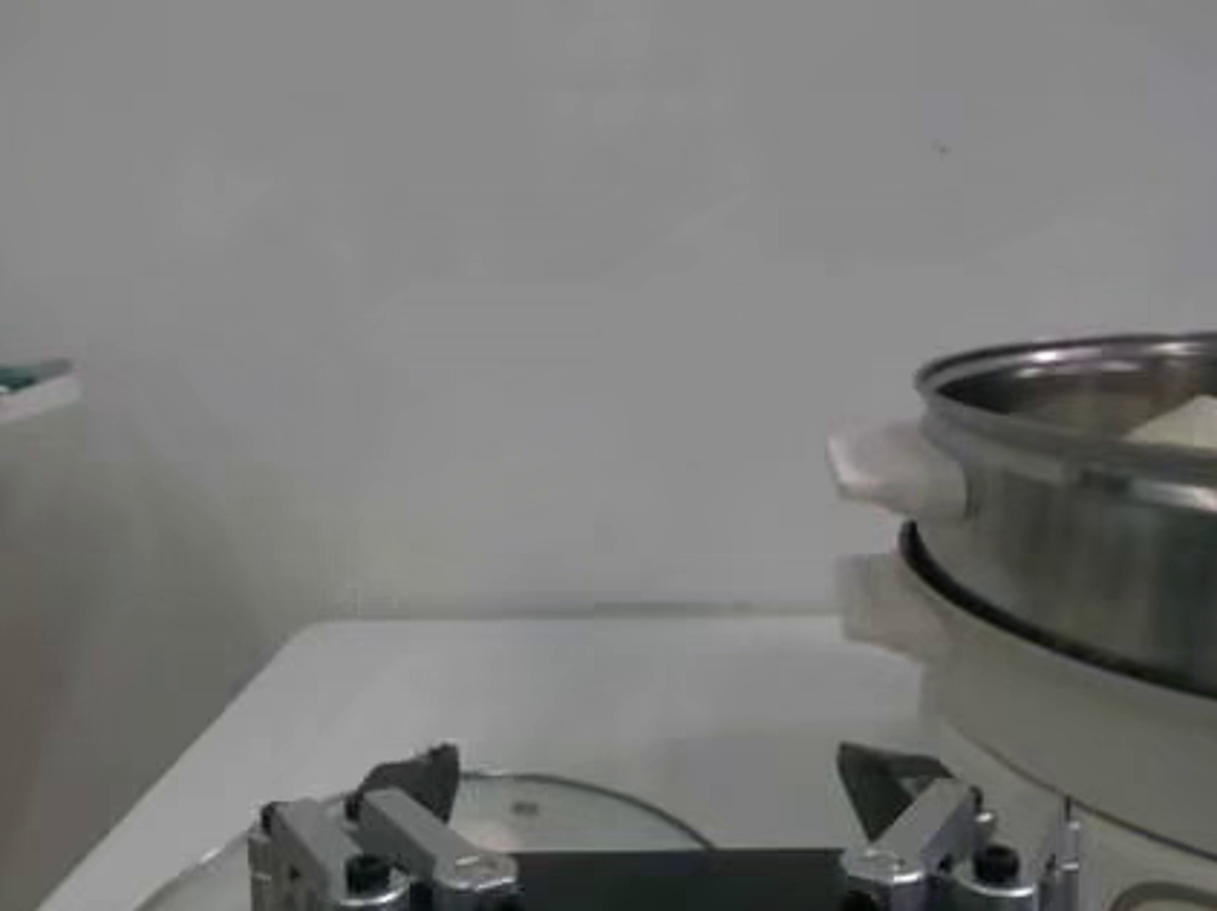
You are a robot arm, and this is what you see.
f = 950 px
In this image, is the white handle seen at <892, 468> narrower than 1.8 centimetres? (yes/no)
no
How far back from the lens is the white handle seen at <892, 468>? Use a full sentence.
The white handle seen at <892, 468> sits 35.5 centimetres from the camera.
